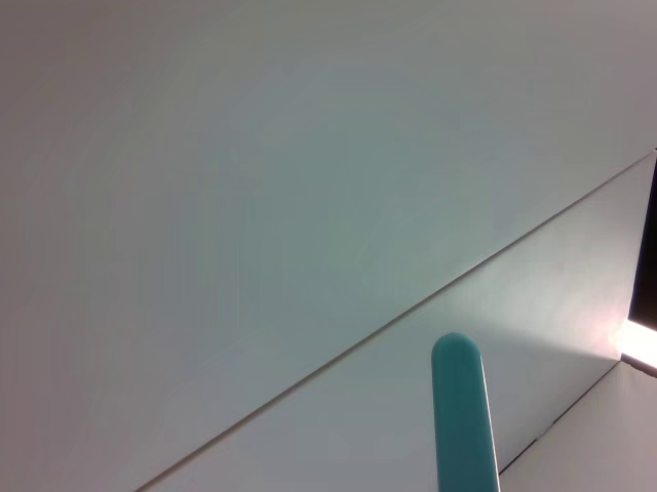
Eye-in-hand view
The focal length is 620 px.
is the spot at pixel x=206, y=379 nearer to camera compared to the spot at pixel x=450, y=218
A. Yes
B. No
Answer: A.
is the spot at pixel x=580, y=399 nearer to camera compared to the spot at pixel x=268, y=339
A. No
B. Yes
Answer: A.
is the spot at pixel x=559, y=54 nearer to camera compared to the spot at pixel x=211, y=315
A. Yes
B. No
Answer: B.
depth of the spot at pixel x=395, y=284
A. 0.618 metres
B. 0.438 metres
Answer: A.
The spot at pixel x=559, y=54 and the spot at pixel x=450, y=218: distance?
A. 0.708 metres
B. 0.394 metres
C. 0.219 metres
D. 0.122 metres
Answer: C.
how far apart the spot at pixel x=395, y=284 and the spot at pixel x=211, y=315
A. 0.209 metres
B. 0.106 metres
Answer: A.
